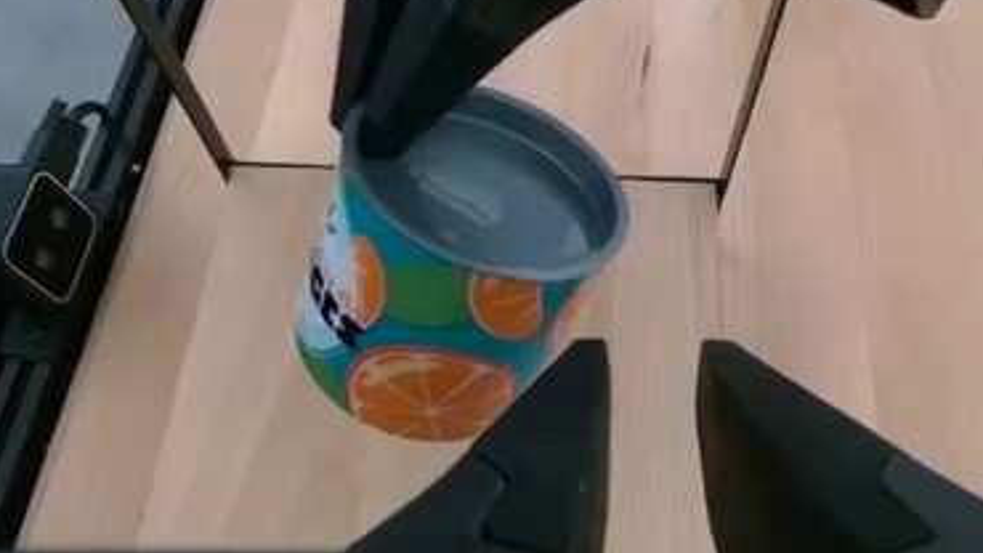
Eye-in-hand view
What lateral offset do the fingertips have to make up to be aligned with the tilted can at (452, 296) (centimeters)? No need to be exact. Close to 3 centimeters left.
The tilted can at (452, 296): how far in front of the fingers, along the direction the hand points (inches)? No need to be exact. Looks like 2 inches.
